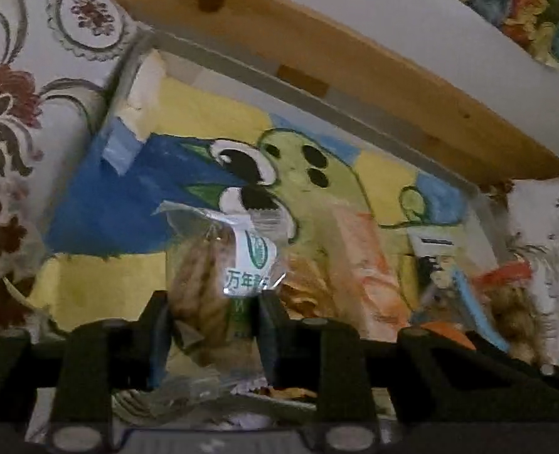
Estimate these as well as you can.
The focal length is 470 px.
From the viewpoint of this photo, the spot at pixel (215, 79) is 35.4 centimeters away.
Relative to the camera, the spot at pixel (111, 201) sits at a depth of 23.6 centimeters.
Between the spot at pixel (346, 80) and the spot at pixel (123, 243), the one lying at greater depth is the spot at pixel (346, 80).
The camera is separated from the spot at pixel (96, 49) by 25.4 centimeters.
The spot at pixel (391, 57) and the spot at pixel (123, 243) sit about 30.9 centimeters from each other.
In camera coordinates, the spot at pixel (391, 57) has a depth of 41.1 centimeters.
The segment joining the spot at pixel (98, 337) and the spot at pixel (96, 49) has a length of 22.0 centimeters.
